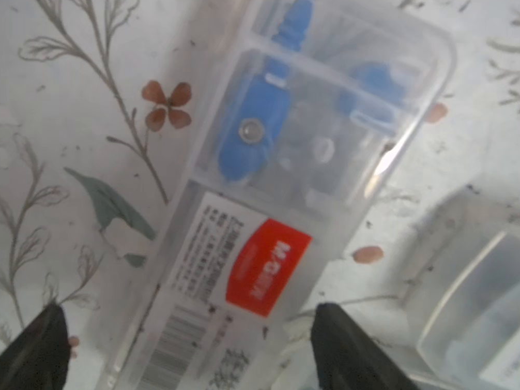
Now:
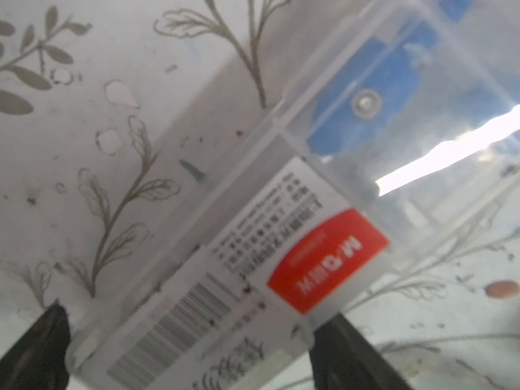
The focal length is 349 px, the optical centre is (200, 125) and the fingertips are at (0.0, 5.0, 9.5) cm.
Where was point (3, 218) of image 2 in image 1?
out of view
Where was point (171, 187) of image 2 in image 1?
[61, 192]
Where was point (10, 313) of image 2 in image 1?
out of view
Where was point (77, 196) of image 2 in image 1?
out of view
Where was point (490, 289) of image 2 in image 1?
[357, 255]
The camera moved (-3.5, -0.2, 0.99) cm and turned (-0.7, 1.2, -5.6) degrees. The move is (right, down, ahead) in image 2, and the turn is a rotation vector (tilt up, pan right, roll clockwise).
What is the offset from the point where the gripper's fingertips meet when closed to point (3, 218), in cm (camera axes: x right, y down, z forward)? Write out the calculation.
Match in image 1: out of view, so can't triangulate
Estimated depth ≈ 9.4 cm
Right of the camera ≈ -5.3 cm
Down from the camera ≈ 2.3 cm
From the fingertips = (right, down, depth) - fingertips = (-5.3, 2.3, 9.4) - (0.0, 5.0, 9.5) = (-5.3, -2.7, -0.1) cm
Between the fingers? no
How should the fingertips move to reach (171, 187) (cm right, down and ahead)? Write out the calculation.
Match in image 1: (61, 192)
Lens distortion: small
Without the rotation = (61, 192) rotated by (0.7, -1.2, 5.6) degrees = (47, 174)
Shift in x = 47 - 171 = -124 px
Pixels from centre = 47 - 200 = -153 px
Depth = (focal length × move right - pixels from centre × move ahead) / shift = (349 × (-3.5) - (-153) × 0.99) / (-124) = (-1221.5 - (-151.47)) / (-124) = -1070.03 / (-124) = 8.6 cm
Right of the camera = (x - centre x) × depth / focal length = (171 - 200) × 8.6 / 349 = -0.7 cm
Down from the camera = (y - centre y) × depth / focal length = (187 - 125) × 8.6 / 349 = 1.5 cm
From the fingertips = (right, down, depth) - fingertips = (-0.7, 1.5, 8.6) - (0.0, 5.0, 9.5) = (-0.7, -3.5, -0.9) cm
Between the fingers? no
